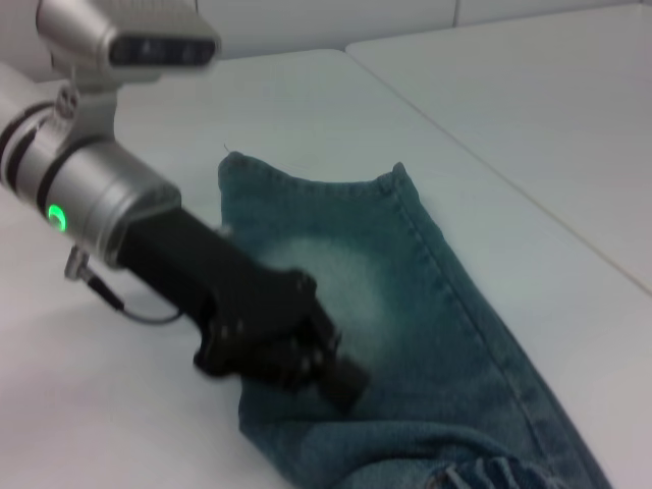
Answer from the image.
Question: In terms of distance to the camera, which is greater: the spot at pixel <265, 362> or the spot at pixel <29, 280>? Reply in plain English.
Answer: The spot at pixel <29, 280> is further away.

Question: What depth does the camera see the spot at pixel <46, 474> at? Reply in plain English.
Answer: Roughly 33.8 cm.

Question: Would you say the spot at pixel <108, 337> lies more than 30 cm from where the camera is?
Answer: yes

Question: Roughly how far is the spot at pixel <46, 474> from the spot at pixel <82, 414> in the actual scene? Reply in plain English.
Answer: About 4.1 cm apart.

